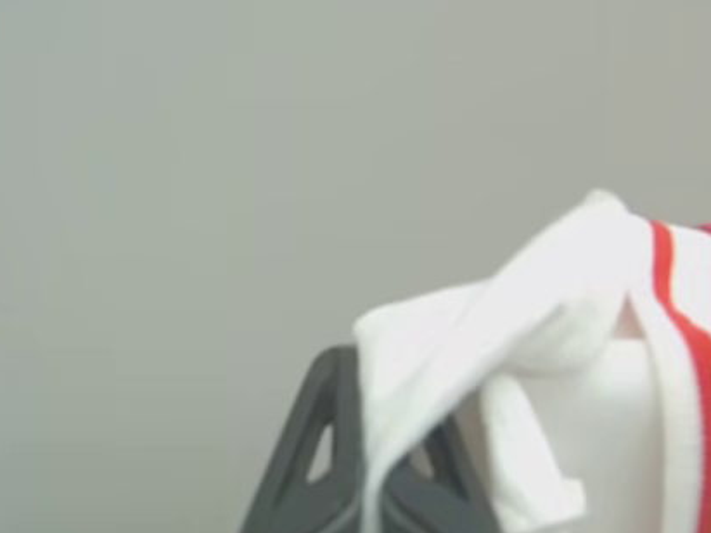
Question: The surface at (116,327) is less than 900 mm from camera, true?
Answer: Yep

Question: Is the separation between the surface at (656,156) and the camera under 190 mm?
Answer: Nope

Question: camera to the surface at (367,213) distance pls
No need to be exact.
Answer: 421 mm

